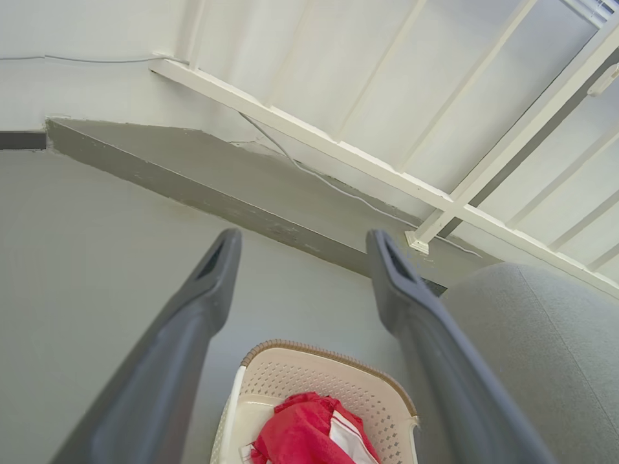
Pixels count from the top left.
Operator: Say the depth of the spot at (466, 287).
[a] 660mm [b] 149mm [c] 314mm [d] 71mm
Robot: a
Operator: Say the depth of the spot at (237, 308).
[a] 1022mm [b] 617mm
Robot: b
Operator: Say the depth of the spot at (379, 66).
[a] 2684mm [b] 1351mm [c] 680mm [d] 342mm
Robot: c
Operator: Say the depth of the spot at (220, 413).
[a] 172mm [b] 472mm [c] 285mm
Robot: b
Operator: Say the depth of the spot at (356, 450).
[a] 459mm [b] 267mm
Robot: a
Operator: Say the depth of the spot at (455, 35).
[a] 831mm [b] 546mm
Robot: a
